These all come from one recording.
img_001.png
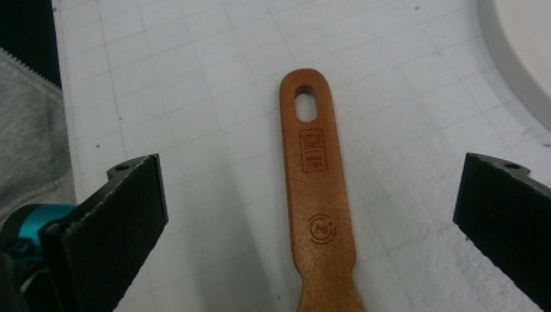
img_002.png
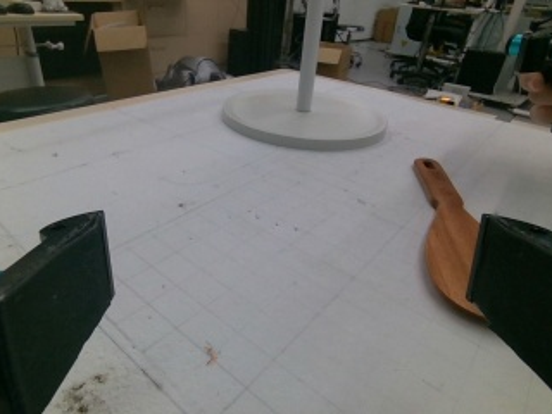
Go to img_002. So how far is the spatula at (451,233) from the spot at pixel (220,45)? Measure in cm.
296.1
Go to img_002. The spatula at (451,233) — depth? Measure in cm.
27.5
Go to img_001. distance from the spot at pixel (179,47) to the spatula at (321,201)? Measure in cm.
11.3
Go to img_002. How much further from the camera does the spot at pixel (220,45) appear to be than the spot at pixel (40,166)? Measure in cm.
256.7
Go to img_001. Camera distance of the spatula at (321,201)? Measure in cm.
12.4
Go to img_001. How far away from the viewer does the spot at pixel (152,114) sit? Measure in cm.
15.0
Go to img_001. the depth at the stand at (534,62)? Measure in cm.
13.5
